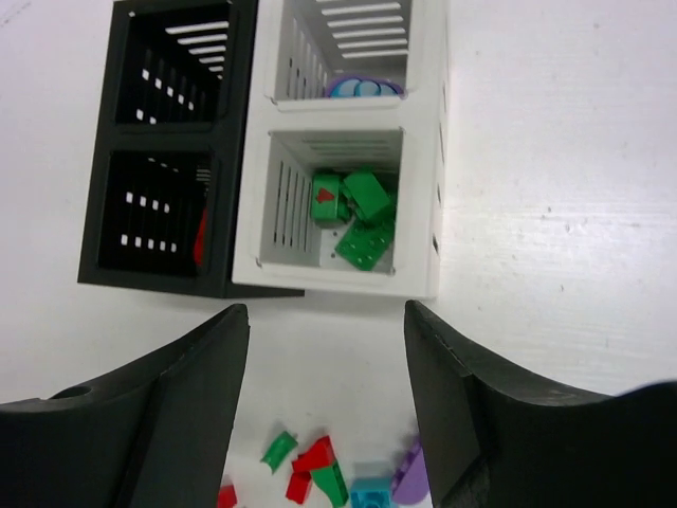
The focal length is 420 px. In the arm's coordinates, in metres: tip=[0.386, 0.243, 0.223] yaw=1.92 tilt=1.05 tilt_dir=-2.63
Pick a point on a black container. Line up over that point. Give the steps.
Black container: at (142, 237)
Spot straight below the gripper: (403, 316)
Gap right in the image ~ -0.172 m
Gap up in the image ~ 0.057 m
Image right, in the arm's axes = (cos(yaw), sin(yaw)) = (cos(1.92), sin(1.92)) = (-0.342, 0.940)
Image up, in the arm's axes = (-sin(yaw), cos(yaw)) = (-0.940, -0.342)
Move = gap right * image right + gap up * image up = -0.172 * (-0.342, 0.940) + 0.057 * (-0.940, -0.342) = (0.005, -0.181) m
Goal = tip + move = (0.386, 0.243) + (0.005, -0.181) = (0.391, 0.062) m
Length of the move = sqrt(0.005**2 + (-0.181)**2) = 0.181 m
Lined up before the move (within 0.02 m)? 0.181 >= 0.02, so no
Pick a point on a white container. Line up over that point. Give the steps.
White container: at (302, 132)
Spot straight below the gripper: (403, 316)
Gap right in the image ~ -0.033 m
Gap up in the image ~ 0.099 m
Image right, in the arm's axes = (cos(yaw), sin(yaw)) = (cos(1.92), sin(1.92)) = (-0.342, 0.940)
Image up, in the arm's axes = (-sin(yaw), cos(yaw)) = (-0.940, -0.342)
Move = gap right * image right + gap up * image up = -0.033 * (-0.342, 0.940) + 0.099 * (-0.940, -0.342) = (-0.082, -0.065) m
Goal = tip + move = (0.386, 0.243) + (-0.082, -0.065) = (0.304, 0.178) m
Length of the move = sqrt((-0.082)**2 + (-0.065)**2) = 0.105 m
Lined up before the move (within 0.02 m)? 0.105 >= 0.02, so no
